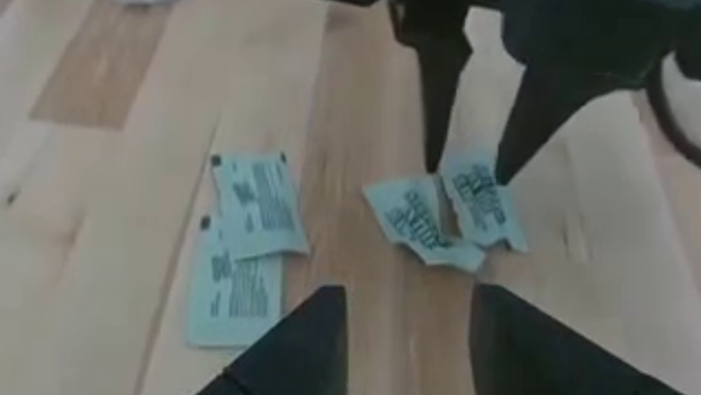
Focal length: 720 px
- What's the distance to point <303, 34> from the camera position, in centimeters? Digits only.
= 40.7
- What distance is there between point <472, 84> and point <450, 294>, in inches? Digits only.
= 5.6
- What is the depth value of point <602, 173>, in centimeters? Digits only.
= 35.1
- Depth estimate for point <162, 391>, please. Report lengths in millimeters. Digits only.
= 250
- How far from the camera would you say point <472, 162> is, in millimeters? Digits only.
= 344
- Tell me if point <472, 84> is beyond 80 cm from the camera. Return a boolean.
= False
